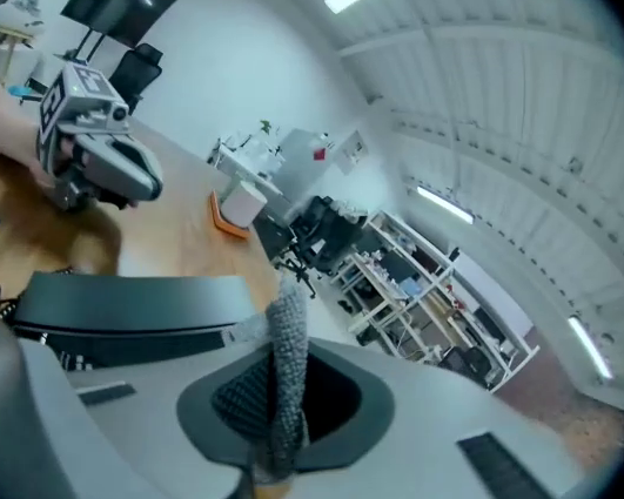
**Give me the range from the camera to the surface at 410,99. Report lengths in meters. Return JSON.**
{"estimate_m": 1.89}

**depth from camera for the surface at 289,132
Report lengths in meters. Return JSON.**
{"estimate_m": 2.13}

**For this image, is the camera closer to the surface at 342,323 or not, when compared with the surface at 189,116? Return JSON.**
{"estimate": false}

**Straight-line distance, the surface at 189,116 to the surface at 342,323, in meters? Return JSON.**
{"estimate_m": 3.37}

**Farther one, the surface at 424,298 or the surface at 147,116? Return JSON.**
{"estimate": "surface at 424,298"}

